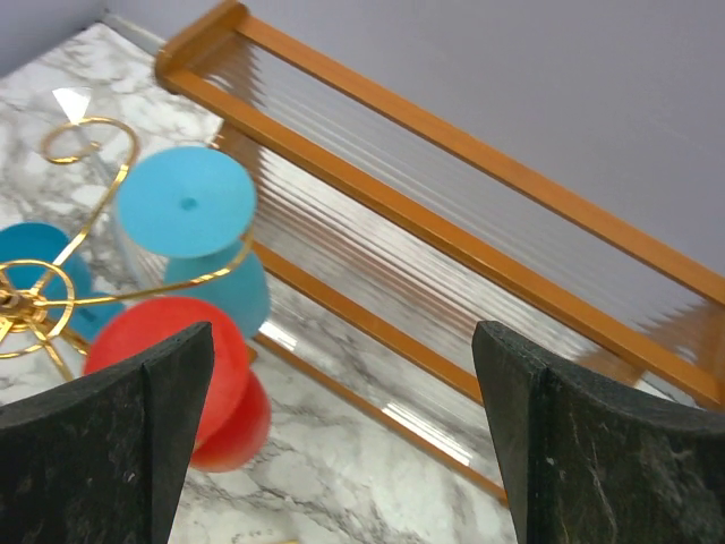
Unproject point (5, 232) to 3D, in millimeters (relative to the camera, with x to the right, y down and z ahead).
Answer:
(-334, -38, 410)

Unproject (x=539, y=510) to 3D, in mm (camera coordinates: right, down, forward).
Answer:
(39, 52, 98)

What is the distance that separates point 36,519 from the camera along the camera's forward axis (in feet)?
0.22

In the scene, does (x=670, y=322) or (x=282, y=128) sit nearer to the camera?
(x=282, y=128)

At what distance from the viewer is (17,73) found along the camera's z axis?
0.69 m

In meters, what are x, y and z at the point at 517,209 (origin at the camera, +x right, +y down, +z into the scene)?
(0.127, -0.054, 0.371)

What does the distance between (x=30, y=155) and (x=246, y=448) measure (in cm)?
59.0

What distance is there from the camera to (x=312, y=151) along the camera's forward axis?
0.34 metres

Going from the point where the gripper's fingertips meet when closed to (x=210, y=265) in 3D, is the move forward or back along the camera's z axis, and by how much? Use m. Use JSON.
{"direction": "forward", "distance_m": 0.107}

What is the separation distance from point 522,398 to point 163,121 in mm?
734

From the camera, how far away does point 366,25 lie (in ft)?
1.68

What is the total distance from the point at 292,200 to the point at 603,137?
40.9 centimetres

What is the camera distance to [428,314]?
61.6cm

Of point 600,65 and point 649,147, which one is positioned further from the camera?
point 649,147

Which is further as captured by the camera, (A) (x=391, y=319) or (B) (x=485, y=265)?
(A) (x=391, y=319)

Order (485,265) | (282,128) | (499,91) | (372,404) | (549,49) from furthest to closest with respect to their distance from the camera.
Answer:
(372,404), (499,91), (549,49), (282,128), (485,265)

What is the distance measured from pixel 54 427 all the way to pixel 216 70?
0.39 meters

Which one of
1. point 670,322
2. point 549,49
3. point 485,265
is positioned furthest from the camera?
point 549,49

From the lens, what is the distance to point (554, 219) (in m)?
0.36

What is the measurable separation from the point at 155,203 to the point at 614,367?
0.45 m

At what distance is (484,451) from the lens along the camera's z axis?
0.55 metres

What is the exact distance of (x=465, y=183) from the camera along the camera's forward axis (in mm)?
375

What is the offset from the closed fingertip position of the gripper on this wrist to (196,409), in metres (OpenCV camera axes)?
(-0.043, 0.022, -0.018)

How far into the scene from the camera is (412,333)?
601 mm

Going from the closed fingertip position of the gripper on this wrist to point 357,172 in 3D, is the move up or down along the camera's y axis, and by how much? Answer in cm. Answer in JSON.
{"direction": "up", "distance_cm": 9.5}

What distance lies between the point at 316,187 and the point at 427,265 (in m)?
0.20

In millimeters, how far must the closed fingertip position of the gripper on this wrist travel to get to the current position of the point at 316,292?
290
